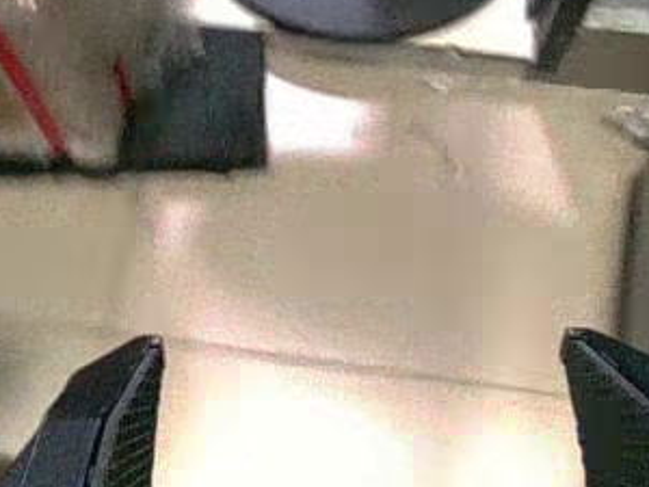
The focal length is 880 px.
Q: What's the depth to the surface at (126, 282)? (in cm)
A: 79.3 cm
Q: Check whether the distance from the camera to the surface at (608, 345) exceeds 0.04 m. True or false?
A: True
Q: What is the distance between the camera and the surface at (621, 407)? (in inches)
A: 3.8 in
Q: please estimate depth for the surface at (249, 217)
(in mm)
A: 819 mm
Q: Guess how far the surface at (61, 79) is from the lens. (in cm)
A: 66.2 cm
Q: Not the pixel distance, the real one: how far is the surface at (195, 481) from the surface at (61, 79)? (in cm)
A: 34.2 cm
